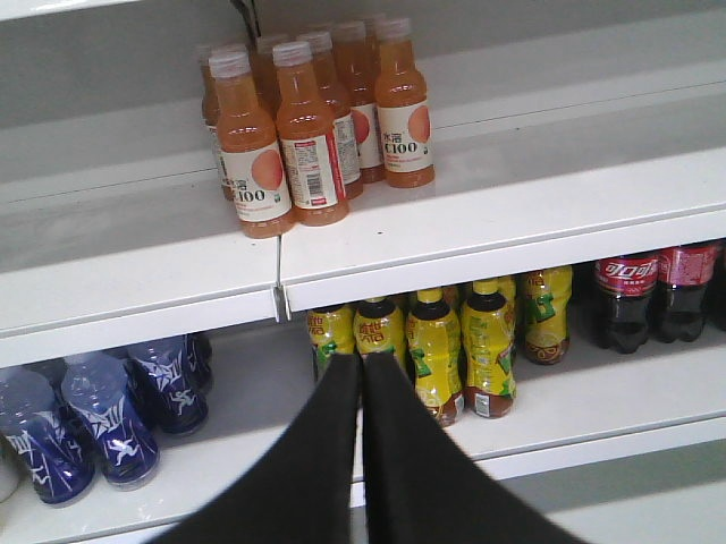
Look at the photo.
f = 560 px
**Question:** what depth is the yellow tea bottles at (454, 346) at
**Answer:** 69.8 centimeters

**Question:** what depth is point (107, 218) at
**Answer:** 75.9 centimeters

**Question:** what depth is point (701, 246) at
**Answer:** 74.5 centimeters

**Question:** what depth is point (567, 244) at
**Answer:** 55.9 centimeters

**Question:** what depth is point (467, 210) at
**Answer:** 63.7 centimeters

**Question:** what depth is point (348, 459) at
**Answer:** 7.9 centimeters

